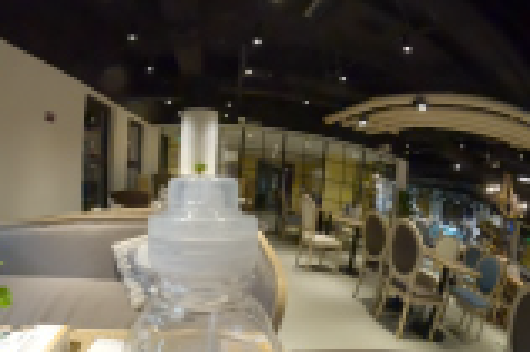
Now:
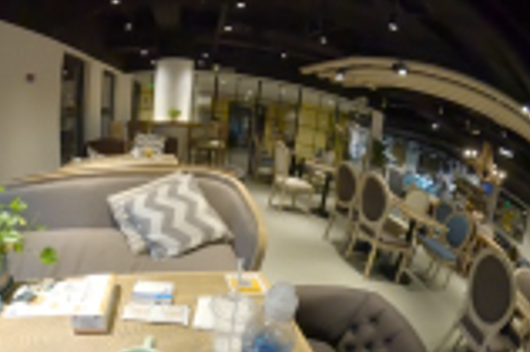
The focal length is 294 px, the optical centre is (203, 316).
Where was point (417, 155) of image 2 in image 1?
[441, 204]
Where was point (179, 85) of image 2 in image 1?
[204, 137]
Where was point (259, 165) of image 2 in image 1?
[287, 224]
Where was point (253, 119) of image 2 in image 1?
[281, 177]
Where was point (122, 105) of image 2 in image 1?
[149, 158]
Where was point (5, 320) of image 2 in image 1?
out of view
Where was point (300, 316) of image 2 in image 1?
out of view
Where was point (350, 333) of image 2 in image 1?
out of view
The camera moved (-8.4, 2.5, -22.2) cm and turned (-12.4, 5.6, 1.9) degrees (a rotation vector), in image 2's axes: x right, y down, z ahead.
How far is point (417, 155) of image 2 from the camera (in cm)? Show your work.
In image 1: (441, 204)
Lens distortion: too large to triangulate
Estimated depth ≈ 436.6 cm
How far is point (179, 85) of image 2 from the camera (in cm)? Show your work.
In image 1: (204, 137)
Lens distortion: too large to triangulate
Estimated depth ≈ 390.0 cm
